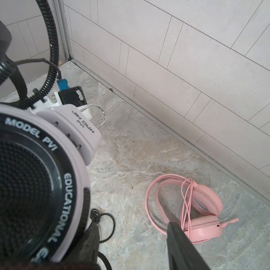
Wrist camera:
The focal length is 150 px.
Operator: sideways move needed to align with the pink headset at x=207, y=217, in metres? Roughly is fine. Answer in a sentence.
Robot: Centering the tool tip on the pink headset at x=207, y=217 calls for a sideways translation of 0.21 m to the right.
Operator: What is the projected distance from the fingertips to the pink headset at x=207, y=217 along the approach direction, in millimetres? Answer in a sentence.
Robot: The approach depth from the fingertips to the pink headset at x=207, y=217 is about 223 mm.
